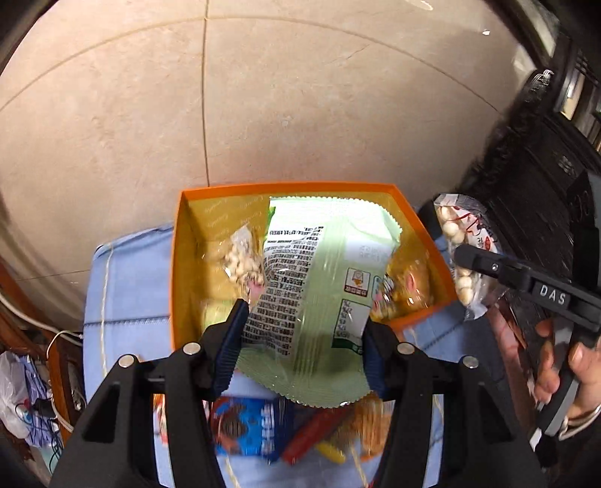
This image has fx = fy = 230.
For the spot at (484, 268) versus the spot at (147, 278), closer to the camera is the spot at (484, 268).
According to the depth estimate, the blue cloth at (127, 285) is 285 mm from the camera.
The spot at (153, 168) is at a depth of 252 mm.
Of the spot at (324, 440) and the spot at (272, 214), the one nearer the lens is the spot at (272, 214).
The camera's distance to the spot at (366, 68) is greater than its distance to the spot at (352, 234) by 112 mm.
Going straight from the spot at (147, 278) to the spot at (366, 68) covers 425 mm.
